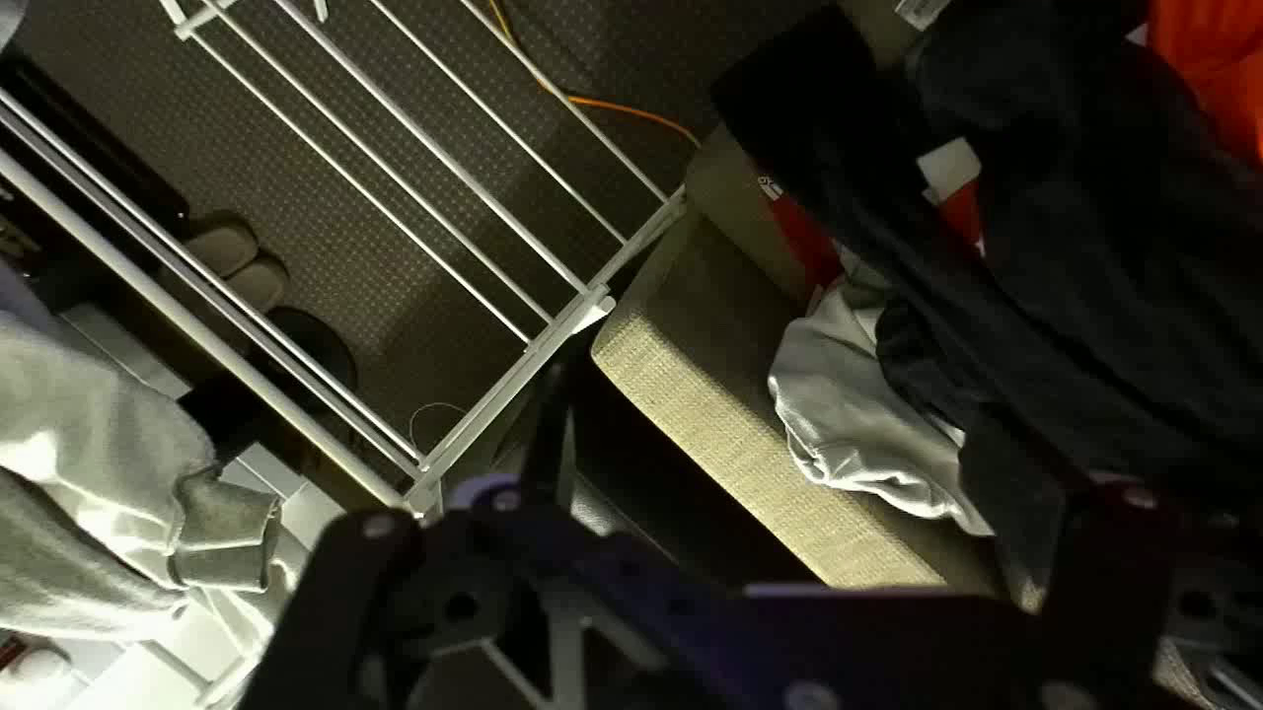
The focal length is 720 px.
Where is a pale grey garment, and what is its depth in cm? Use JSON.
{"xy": [870, 447], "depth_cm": 73.8}
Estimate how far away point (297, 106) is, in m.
1.465
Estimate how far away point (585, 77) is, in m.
1.296
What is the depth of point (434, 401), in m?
1.732
